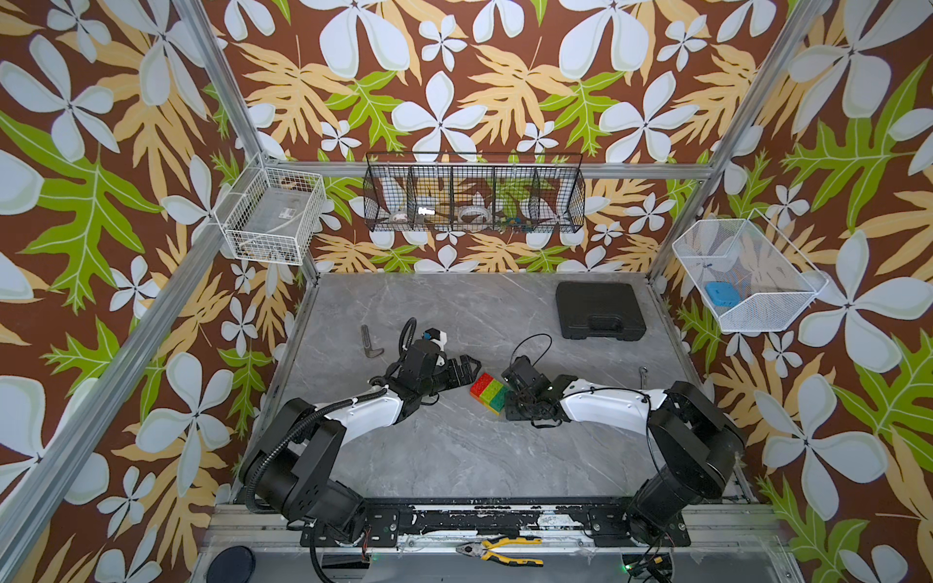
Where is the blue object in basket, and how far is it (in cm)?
(723, 294), 81.8 cm
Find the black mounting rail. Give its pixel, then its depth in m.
(589, 521), 0.766 m
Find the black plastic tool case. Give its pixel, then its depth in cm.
(617, 313), 104.8 cm
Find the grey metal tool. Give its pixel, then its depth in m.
(370, 352), 1.026 m
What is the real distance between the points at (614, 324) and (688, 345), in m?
0.258
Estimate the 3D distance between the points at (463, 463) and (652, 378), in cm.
57.2
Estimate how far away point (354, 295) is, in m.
1.179
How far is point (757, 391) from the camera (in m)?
0.818
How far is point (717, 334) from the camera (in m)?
0.957
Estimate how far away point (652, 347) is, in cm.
105.3
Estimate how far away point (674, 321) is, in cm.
116.1
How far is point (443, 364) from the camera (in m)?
0.756
